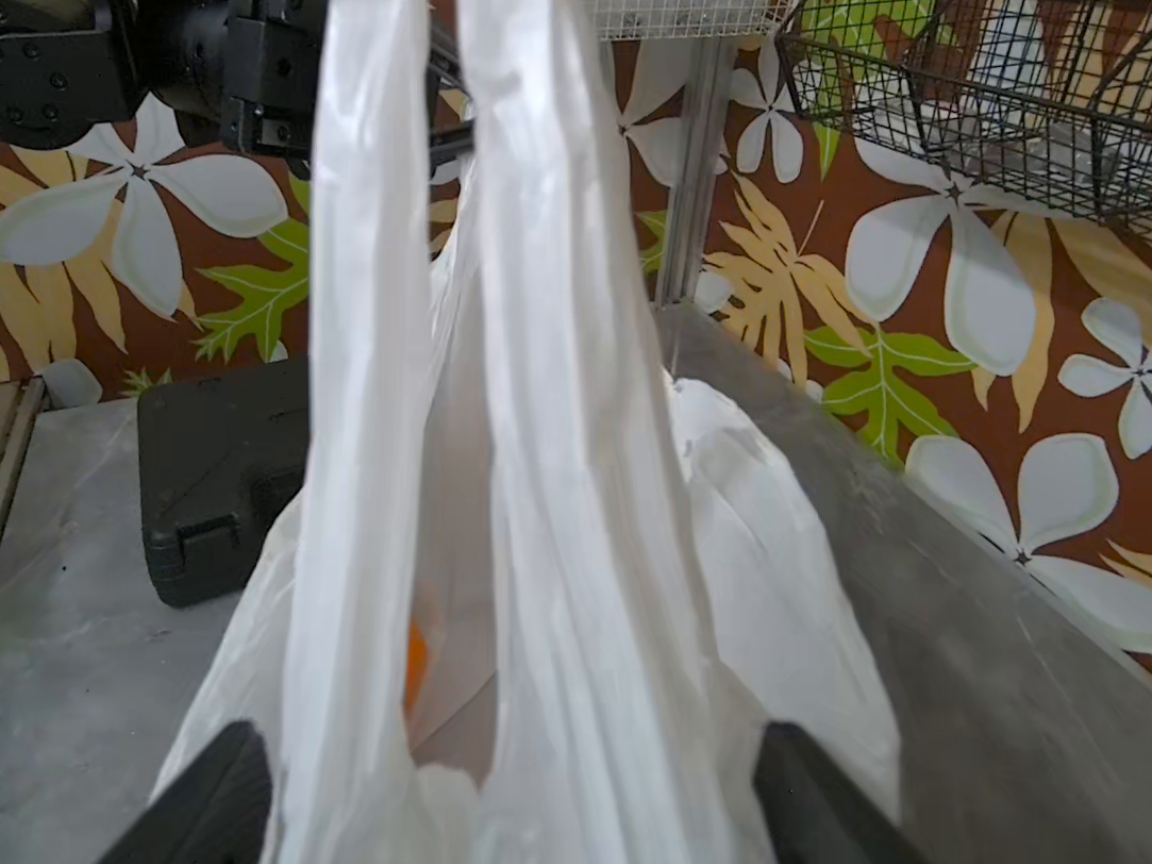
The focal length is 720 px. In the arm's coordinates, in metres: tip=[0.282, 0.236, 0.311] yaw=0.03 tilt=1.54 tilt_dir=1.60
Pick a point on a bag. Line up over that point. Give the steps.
Bag: at (579, 746)
Spot straight below the gripper: (511, 761)
Gap right in the picture ≈ 0.007 m
Gap up in the picture ≈ -0.010 m (measured in the arm's xy plane; from this camera angle, the point appears above the landing spot)
Picture right, in the arm's axes = (cos(yaw), sin(yaw)) = (cos(0.03), sin(0.03)) = (1.000, 0.030)
Picture up, in the arm's axes = (-sin(yaw), cos(yaw)) = (-0.030, 1.000)
Move = gap right · picture right + gap up · picture up = 0.007 · (1.000, 0.030) + (-0.010) · (-0.030, 1.000) = (0.007, -0.010) m
Target = tip + move = (0.282, 0.236) + (0.007, -0.010) = (0.289, 0.226) m
Distance to move = √(0.007² + (-0.010)²) = 0.012 m
Lined up to begin with (within 0.02 m)? 0.012 < 0.02, so yes
